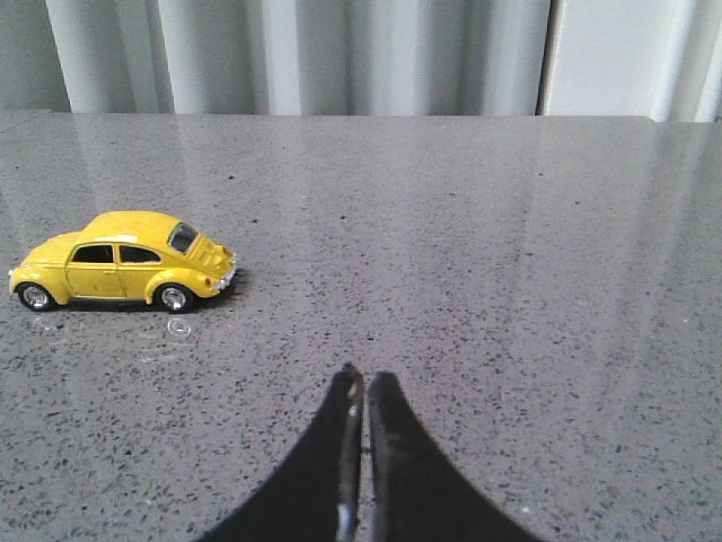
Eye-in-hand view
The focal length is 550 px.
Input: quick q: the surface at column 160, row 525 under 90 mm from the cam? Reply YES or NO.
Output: NO
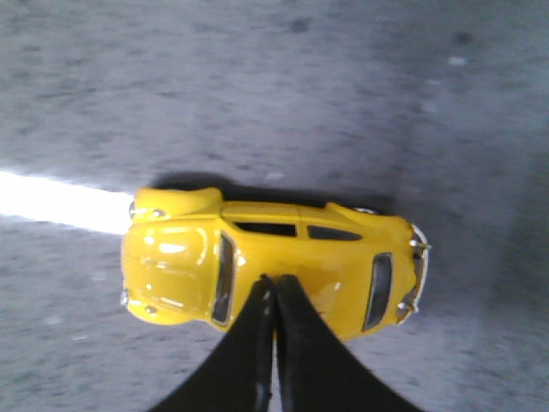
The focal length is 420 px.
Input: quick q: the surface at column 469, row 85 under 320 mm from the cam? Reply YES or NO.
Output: YES
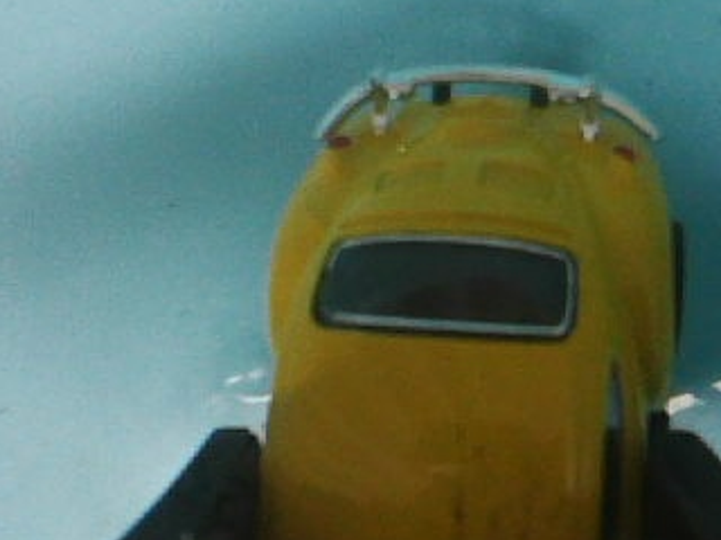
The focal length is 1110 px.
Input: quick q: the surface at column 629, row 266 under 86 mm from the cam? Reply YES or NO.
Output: NO
